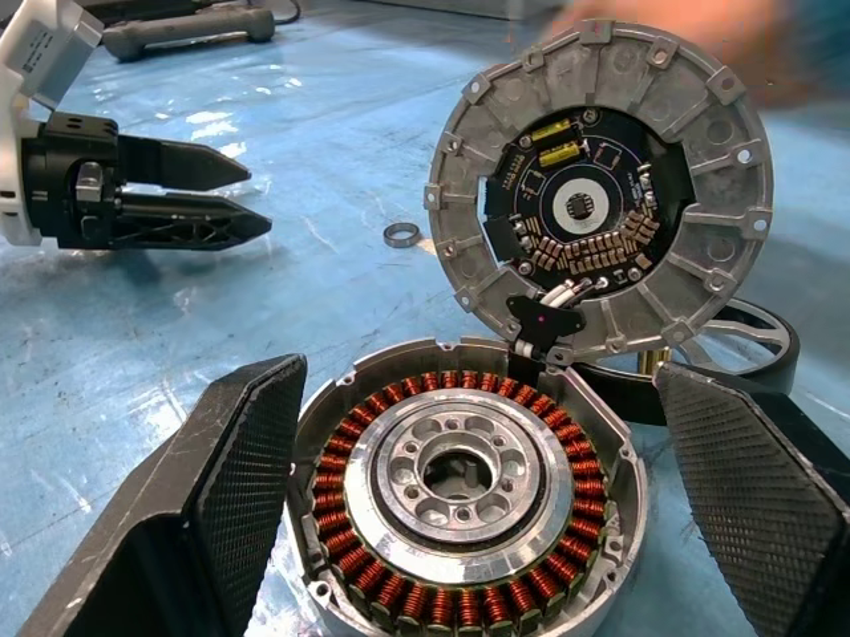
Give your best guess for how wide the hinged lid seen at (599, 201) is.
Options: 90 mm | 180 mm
90 mm
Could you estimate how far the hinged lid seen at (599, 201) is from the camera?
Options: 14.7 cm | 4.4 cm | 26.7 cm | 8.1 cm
14.7 cm
